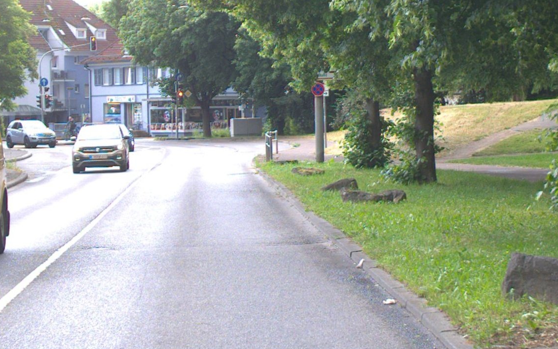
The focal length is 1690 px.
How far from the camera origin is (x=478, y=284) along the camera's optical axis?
46.1 ft

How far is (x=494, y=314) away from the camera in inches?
478

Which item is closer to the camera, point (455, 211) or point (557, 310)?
point (557, 310)

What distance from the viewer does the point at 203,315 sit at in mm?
13446

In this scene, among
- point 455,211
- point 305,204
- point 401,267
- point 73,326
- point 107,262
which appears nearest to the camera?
point 73,326

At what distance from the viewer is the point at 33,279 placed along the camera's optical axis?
1656cm

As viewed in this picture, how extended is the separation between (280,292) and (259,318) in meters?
2.07

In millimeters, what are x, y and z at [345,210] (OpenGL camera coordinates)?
(992, -529, -25285)

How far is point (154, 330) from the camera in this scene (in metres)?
12.6

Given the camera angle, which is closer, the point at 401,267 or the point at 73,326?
the point at 73,326

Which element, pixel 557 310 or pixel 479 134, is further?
pixel 479 134

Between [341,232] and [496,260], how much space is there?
21.4 ft

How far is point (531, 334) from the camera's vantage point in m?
11.2

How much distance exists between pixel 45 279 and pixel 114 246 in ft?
14.5

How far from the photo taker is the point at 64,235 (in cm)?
2346

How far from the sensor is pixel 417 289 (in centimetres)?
1484

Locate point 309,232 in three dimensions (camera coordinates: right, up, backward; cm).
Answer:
(42, -79, -2330)

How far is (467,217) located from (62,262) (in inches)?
265

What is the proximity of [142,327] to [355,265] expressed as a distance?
5.65 m

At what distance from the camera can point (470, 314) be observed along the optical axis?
40.7 feet

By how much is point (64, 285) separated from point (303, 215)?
37.4 ft

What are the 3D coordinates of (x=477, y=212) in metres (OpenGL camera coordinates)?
(2.84, -0.53, -24.39)

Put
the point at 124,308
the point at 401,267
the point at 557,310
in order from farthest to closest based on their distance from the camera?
the point at 401,267, the point at 124,308, the point at 557,310
